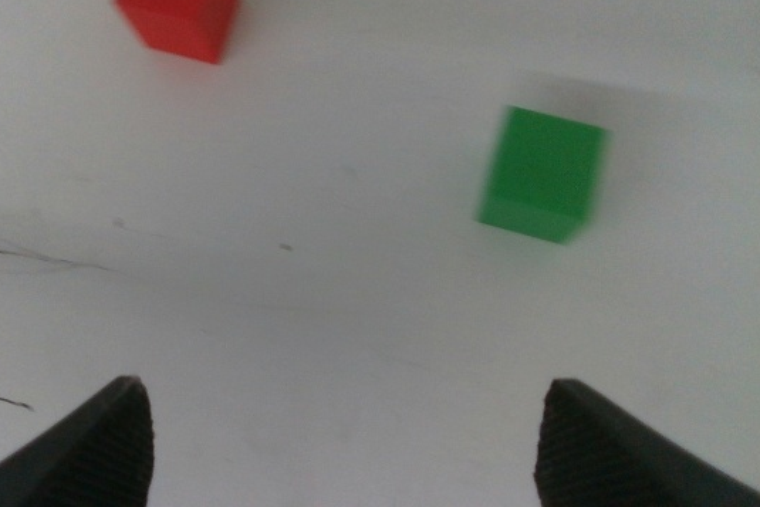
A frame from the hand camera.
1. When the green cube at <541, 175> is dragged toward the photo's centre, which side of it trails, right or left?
right
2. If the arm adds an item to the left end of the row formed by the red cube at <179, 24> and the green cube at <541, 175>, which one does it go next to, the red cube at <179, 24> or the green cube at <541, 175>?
the red cube
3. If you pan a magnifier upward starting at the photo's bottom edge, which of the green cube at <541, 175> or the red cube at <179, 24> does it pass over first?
the green cube
